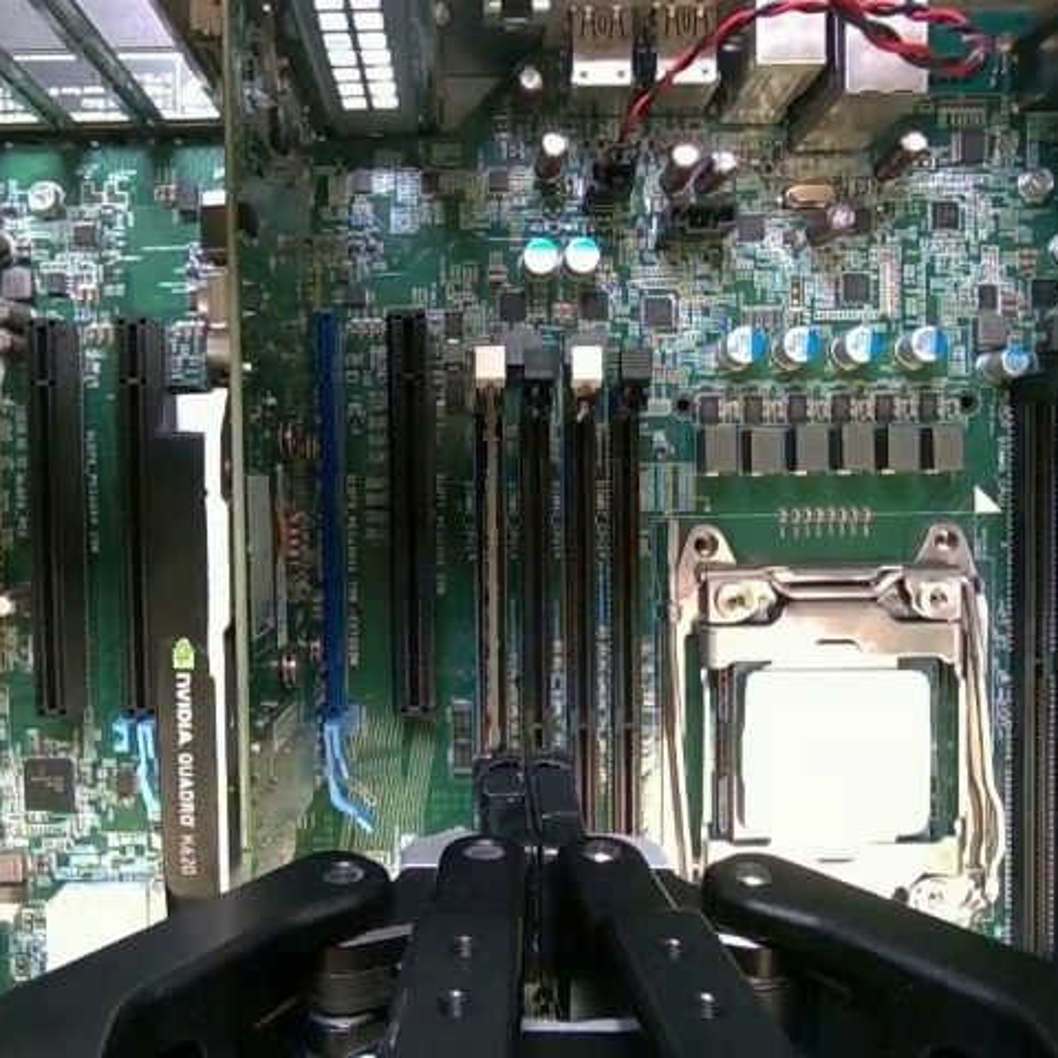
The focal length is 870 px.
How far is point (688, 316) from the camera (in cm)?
20.1
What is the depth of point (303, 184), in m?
0.177
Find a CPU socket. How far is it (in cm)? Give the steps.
Location: (832, 739)
Edge pixels: (666, 725), (990, 722)
Apparent size = √((990 - 666)² + (725 - 722)²) = 324 px
Physical size ≈ 7.5 cm
Distance from the camera = focal length × physical size / apparent size = 870 × 7.5 / 324 = 20.1 cm
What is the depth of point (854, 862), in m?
0.199
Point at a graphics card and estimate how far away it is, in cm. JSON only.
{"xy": [190, 660], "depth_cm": 13.3}
